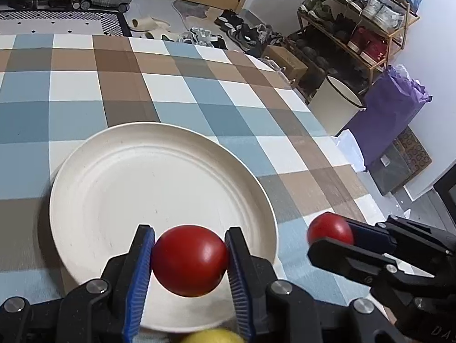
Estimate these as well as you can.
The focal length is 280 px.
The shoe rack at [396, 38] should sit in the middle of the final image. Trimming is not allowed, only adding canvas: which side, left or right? right
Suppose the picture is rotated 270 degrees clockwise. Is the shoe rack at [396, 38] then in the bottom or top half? top
